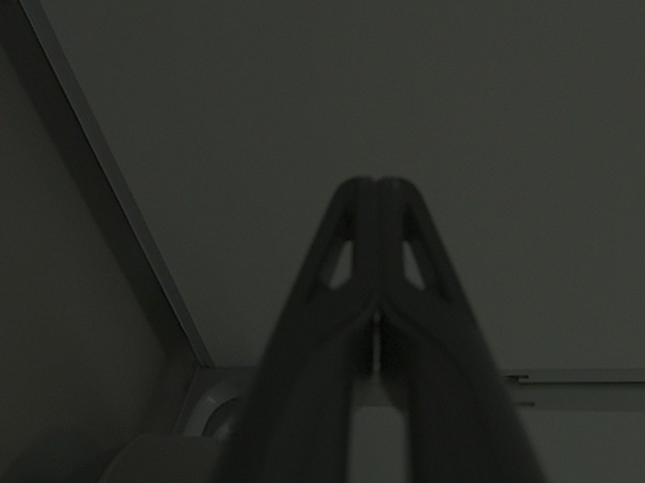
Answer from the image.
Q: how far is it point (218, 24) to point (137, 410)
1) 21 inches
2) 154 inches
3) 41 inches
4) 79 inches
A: 1) 21 inches
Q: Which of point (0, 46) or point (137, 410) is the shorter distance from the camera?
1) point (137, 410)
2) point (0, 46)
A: 2) point (0, 46)
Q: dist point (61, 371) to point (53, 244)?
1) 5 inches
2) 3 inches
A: 1) 5 inches
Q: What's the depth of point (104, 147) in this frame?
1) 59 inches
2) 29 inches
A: 2) 29 inches
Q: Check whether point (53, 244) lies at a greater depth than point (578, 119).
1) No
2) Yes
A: 2) Yes
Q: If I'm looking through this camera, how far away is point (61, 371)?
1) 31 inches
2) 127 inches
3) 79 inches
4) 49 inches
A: 1) 31 inches
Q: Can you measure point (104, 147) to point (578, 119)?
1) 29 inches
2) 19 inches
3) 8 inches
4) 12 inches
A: 2) 19 inches
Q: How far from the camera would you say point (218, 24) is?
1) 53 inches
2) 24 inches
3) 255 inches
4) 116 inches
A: 2) 24 inches
